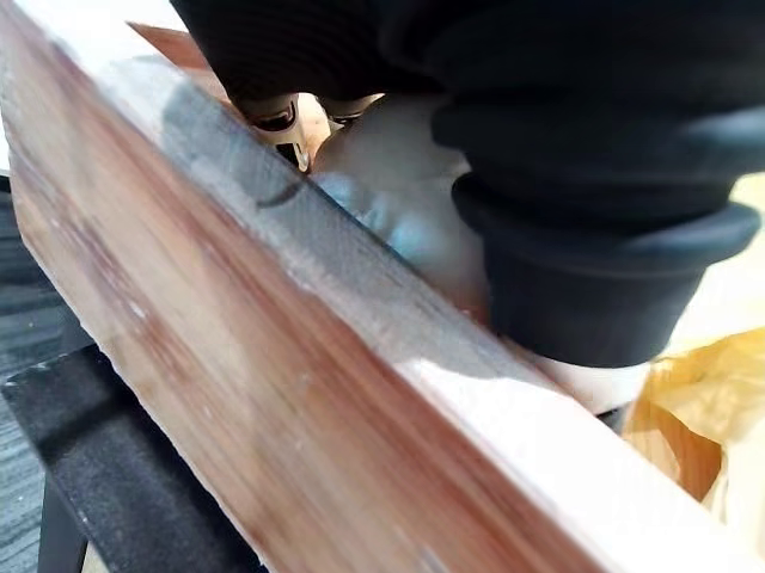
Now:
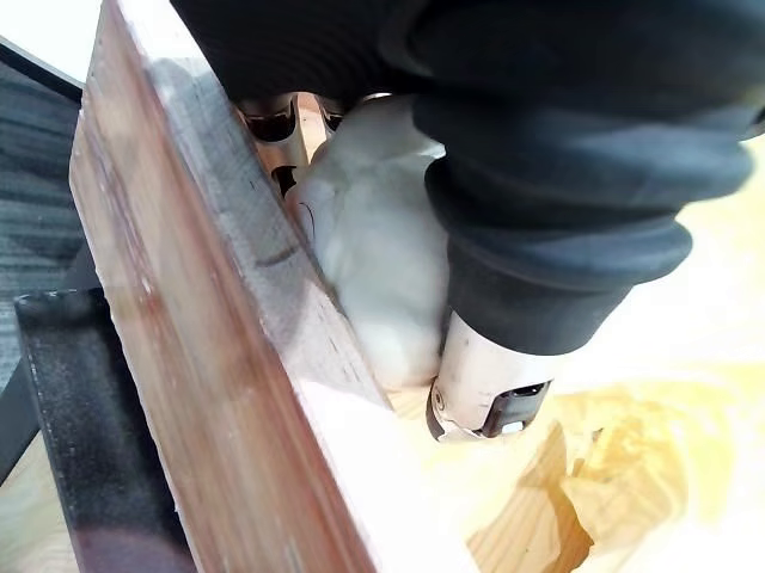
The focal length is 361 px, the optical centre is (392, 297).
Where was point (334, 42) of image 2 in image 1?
on the gripper
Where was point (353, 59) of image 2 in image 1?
on the gripper
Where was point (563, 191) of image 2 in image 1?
on the gripper
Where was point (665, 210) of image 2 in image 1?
on the gripper
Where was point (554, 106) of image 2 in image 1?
on the gripper
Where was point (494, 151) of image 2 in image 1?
on the gripper
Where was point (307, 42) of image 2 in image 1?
on the gripper
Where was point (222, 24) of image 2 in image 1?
on the gripper
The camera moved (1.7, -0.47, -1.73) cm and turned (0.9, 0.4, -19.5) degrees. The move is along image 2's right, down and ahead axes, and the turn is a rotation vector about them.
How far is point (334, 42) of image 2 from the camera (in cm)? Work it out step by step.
Match in image 1: it moves with the camera, so can't triangulate
Estimated depth ~ 6.5 cm
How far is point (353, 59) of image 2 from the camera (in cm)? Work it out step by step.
Match in image 1: it moves with the camera, so can't triangulate
Estimated depth ~ 6.9 cm
